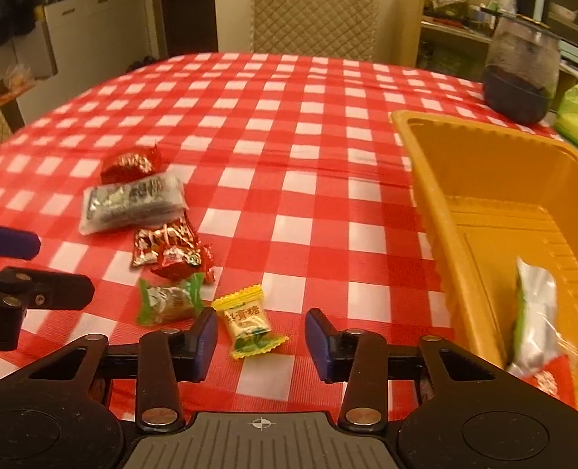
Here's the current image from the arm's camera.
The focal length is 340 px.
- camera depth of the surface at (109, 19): 200.3 cm
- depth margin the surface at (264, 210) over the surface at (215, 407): 10.8 cm
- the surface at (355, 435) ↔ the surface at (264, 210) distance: 22.0 cm
